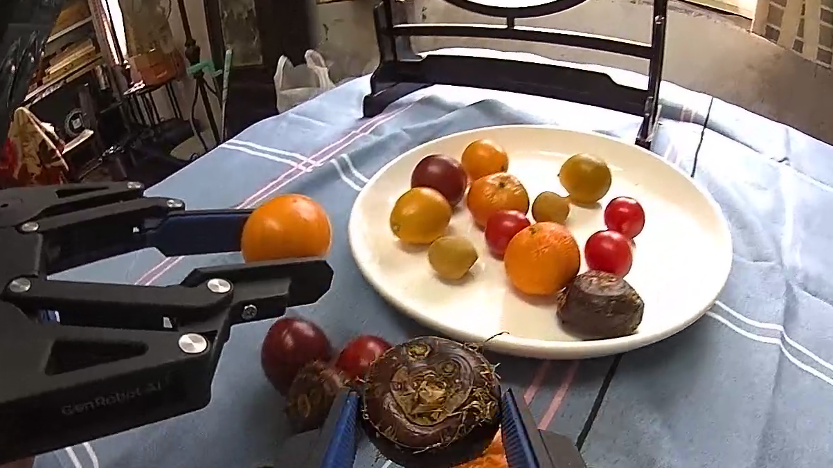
**If the robot picked up the red tomato located at (622, 212), would it need to carry it left or right to reach the dark brown fruit located at (430, 393)?**
Left

**In the wrist camera image, does the white plate located at (684, 246) need to be moved right or left to be at the dark brown fruit located at (430, 393)?**
Left

**To put the white plate located at (684, 246) where the mandarin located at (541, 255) is, should it go right or left in the photo?**
Left

**Does the dark brown fruit located at (430, 393) lie farther from the camera than the red tomato located at (622, 212), or closer to it?**
Closer

